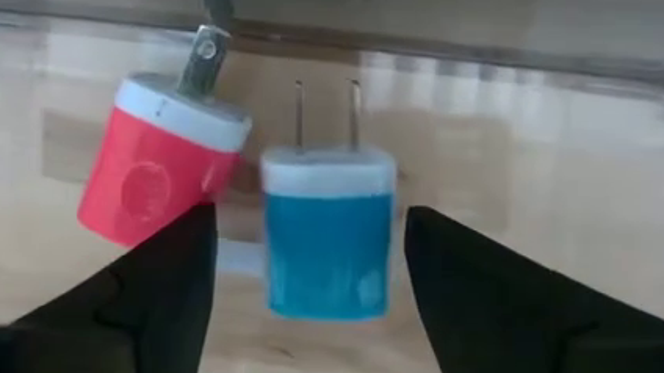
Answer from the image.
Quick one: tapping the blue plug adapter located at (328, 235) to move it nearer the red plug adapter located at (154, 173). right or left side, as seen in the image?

right

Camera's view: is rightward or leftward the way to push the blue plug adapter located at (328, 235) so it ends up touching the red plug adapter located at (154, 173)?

leftward

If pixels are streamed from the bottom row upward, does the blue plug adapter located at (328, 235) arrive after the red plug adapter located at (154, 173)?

no

